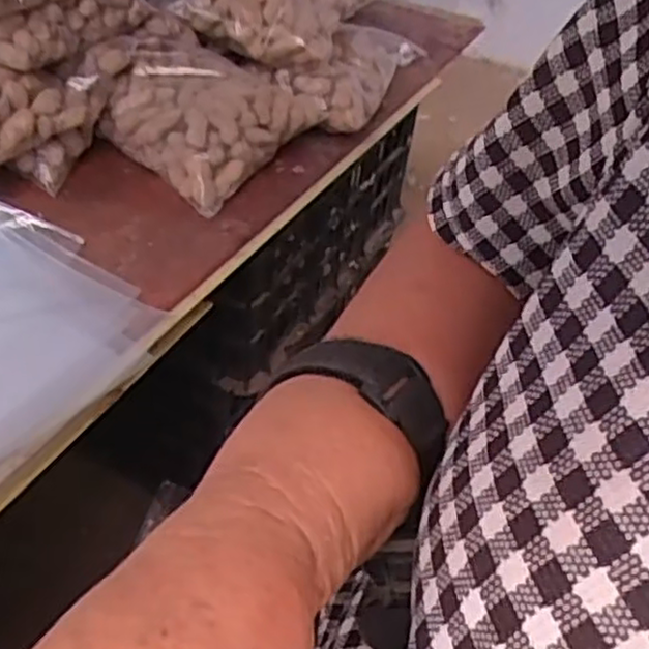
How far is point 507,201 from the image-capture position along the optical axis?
274 millimetres

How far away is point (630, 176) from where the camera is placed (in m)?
0.178

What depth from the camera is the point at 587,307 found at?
178 mm

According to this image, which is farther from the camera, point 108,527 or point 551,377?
point 108,527

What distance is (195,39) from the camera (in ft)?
2.206

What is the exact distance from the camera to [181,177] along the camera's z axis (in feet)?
2.051

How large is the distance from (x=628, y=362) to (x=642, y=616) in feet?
0.164

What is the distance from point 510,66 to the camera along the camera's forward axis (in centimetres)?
218.5

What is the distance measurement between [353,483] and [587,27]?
0.157 meters

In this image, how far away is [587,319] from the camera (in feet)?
0.581

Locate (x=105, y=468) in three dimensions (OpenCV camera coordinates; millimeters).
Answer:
(-296, 194, 1028)

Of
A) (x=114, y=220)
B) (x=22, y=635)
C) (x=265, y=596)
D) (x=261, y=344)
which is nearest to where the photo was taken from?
(x=265, y=596)

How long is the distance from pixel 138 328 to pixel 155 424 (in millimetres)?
495

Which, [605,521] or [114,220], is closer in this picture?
[605,521]

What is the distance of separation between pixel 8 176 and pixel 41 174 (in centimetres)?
2.6

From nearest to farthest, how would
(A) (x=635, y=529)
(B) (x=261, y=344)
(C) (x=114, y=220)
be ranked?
(A) (x=635, y=529), (C) (x=114, y=220), (B) (x=261, y=344)

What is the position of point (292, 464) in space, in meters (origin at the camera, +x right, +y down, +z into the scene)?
(-0.009, 0.037, 0.203)

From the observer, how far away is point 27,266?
542mm

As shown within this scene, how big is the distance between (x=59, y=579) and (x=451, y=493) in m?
0.947

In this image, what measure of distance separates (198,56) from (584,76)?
0.478 meters

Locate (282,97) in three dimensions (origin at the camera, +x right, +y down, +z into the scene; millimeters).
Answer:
(-37, -195, 661)

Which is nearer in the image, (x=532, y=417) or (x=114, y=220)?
(x=532, y=417)

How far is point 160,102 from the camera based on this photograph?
2.091 feet
